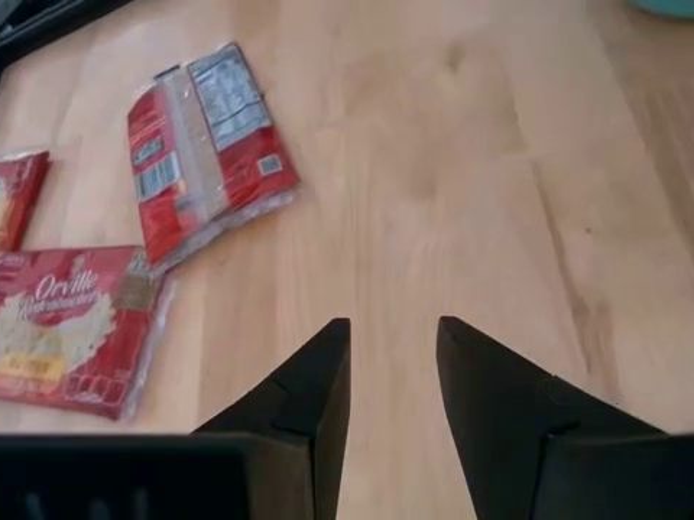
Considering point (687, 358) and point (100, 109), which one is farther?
point (100, 109)

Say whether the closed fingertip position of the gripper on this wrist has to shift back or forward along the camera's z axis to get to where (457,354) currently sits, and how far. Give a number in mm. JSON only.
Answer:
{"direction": "back", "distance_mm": 19}

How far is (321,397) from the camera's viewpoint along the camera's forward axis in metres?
0.068

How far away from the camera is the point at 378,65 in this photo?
285mm

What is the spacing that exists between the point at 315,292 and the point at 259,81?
0.169 m

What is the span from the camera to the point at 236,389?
23.7 cm

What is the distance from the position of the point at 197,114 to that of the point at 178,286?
0.119 m

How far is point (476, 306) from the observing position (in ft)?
0.671

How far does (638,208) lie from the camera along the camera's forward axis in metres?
0.192

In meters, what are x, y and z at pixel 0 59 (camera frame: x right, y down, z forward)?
(-0.366, -0.212, 0.498)

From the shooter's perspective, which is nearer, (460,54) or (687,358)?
(687,358)

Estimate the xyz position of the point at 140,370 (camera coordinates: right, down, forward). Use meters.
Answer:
(-0.114, 0.061, 0.260)

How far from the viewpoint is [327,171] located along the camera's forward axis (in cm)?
26.9

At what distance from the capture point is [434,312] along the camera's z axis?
8.32 inches

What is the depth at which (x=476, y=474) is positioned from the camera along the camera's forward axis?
3.28 inches

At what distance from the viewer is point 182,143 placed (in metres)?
0.307

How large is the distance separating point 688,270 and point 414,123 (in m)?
0.147

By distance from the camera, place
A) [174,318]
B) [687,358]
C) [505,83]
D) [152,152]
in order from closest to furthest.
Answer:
1. [687,358]
2. [505,83]
3. [174,318]
4. [152,152]

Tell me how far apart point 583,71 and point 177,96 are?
0.261 metres

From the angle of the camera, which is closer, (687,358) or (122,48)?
(687,358)

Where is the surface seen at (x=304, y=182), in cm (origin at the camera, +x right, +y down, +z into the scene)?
(-2.4, -4.5, 27.1)

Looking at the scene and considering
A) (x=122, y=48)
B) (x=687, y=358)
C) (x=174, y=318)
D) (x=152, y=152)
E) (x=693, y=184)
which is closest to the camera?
(x=687, y=358)

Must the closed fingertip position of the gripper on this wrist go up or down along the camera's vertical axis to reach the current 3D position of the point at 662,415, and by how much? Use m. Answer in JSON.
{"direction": "down", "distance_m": 0.035}

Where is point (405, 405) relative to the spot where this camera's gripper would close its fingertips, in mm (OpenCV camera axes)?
(14, 42, 91)

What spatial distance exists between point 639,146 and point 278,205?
0.592 ft

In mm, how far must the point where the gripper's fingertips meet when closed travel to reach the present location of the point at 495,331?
102

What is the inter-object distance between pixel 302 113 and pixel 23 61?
0.388 metres
